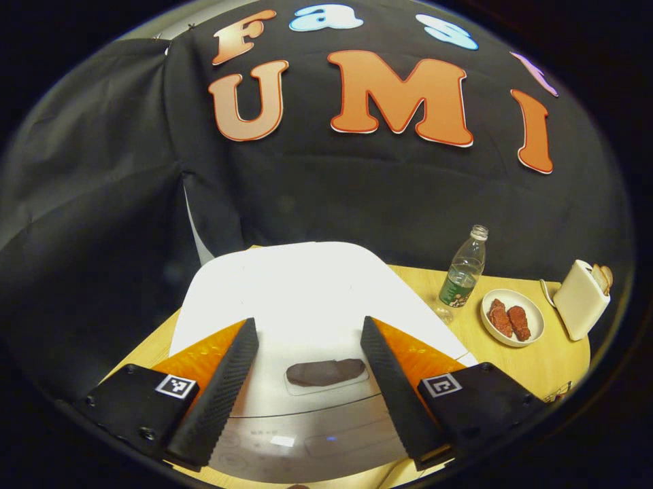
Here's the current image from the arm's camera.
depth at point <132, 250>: 526 millimeters
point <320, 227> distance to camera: 661 millimeters
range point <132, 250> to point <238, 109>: 646 millimeters
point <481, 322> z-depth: 356 millimeters
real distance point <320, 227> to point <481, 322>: 535 millimeters
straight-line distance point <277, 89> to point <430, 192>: 522 millimeters
